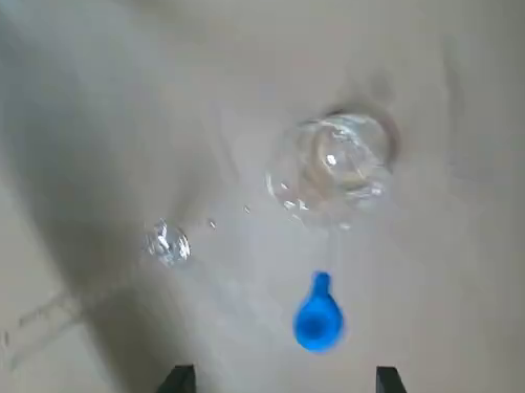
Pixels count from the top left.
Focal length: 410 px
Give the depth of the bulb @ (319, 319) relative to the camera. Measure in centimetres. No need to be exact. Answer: Approx. 24 centimetres
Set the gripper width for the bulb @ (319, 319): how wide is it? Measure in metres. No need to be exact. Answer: Approx. 0.03 metres
